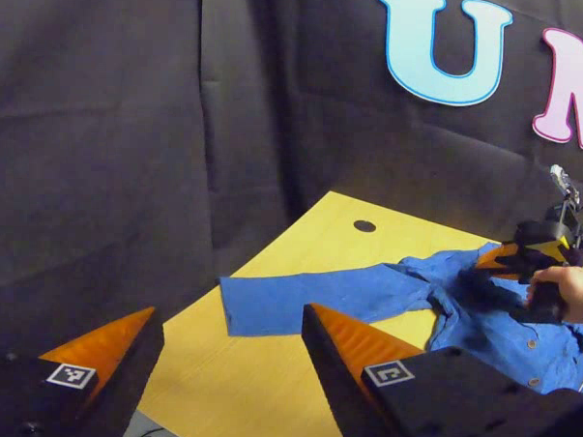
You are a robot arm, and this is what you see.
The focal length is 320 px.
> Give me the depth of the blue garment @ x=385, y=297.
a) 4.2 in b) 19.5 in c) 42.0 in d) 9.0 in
b)
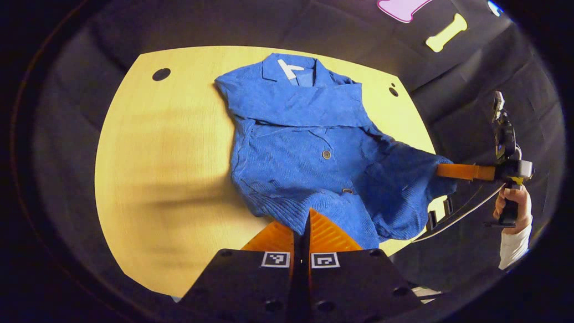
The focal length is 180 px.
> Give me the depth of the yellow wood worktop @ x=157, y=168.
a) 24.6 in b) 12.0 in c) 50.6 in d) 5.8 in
b)
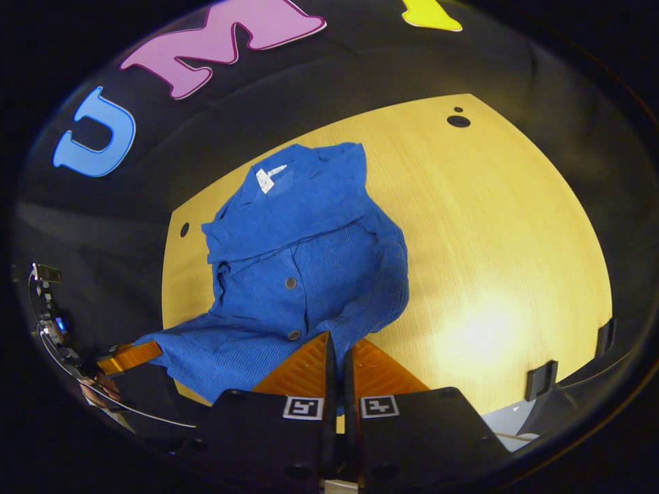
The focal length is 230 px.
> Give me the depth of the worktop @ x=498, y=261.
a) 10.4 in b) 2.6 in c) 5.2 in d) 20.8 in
a)
